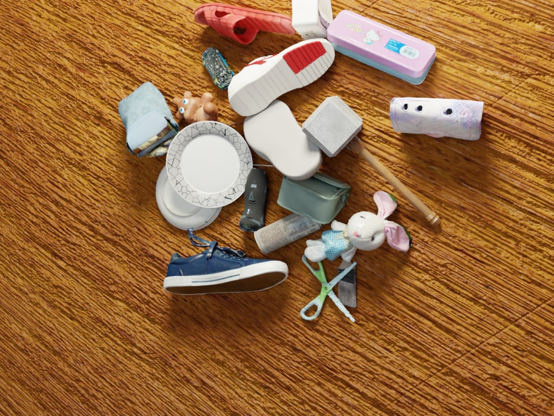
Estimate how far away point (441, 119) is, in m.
0.980
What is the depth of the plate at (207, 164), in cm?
121.1
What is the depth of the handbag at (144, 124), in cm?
126.6
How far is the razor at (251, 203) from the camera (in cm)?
118.6
